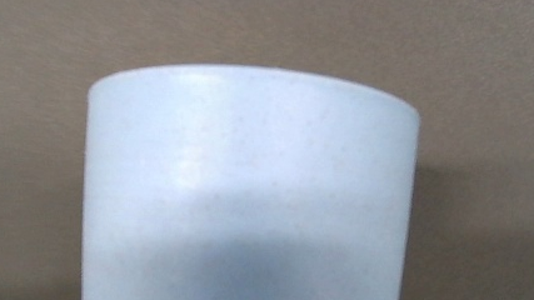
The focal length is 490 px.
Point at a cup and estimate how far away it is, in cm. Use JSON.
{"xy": [248, 189], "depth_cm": 8.6}
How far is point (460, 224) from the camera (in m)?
0.170
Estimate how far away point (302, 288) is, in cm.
9.1
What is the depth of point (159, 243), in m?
0.089
